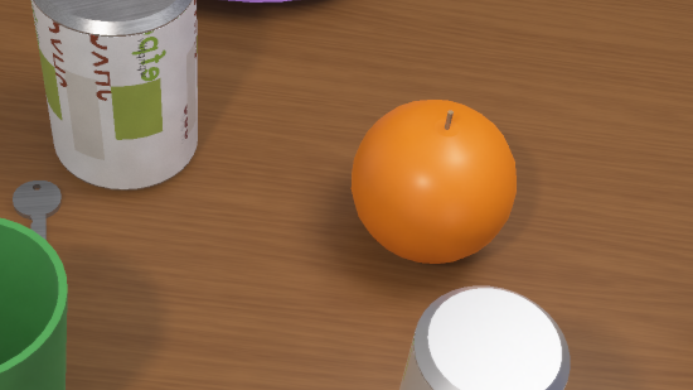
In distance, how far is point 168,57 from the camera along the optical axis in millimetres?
495

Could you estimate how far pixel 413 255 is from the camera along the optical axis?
0.512 meters

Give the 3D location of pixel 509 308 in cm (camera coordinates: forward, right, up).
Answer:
(36.1, 5.5, -3.9)

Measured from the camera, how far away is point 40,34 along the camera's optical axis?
19.36 inches

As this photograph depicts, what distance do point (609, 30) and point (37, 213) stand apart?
0.369m

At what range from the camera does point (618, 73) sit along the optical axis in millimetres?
653

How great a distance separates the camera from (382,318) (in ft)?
1.693

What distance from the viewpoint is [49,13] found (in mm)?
475

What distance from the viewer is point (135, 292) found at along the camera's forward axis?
1.680ft

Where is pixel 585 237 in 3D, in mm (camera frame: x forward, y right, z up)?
(563, 126, -23)

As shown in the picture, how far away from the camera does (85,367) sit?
48.2 centimetres

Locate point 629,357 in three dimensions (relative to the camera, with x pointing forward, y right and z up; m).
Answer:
(0.515, 0.138, -0.079)

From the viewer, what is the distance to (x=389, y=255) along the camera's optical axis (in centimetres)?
54.2
